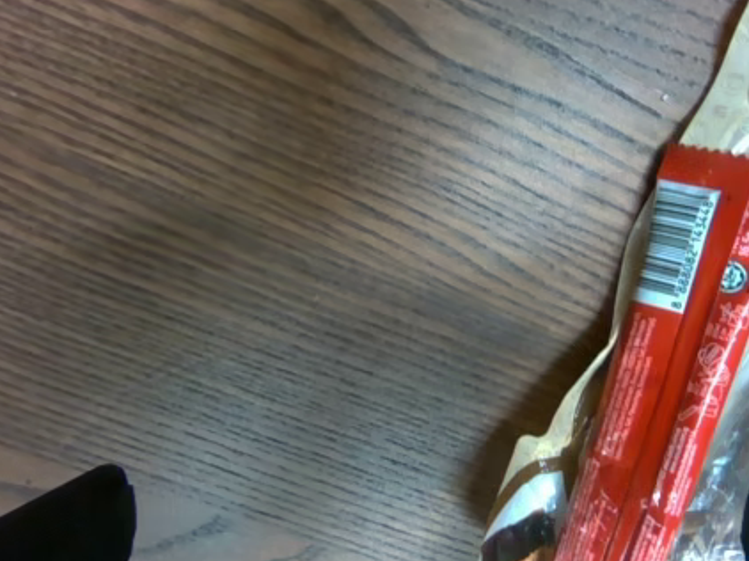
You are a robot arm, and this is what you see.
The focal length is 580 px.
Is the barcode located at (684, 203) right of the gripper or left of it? right
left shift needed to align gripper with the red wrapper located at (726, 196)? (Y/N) N
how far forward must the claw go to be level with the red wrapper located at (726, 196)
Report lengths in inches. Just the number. 2.7
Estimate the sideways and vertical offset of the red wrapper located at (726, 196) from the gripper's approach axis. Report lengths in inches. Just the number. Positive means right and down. [2.9, -1.2]
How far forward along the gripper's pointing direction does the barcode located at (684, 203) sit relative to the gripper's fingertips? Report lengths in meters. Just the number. 0.073
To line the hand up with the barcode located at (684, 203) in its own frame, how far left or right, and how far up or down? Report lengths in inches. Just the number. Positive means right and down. [2.6, -1.1]
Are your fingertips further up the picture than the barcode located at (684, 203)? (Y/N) N
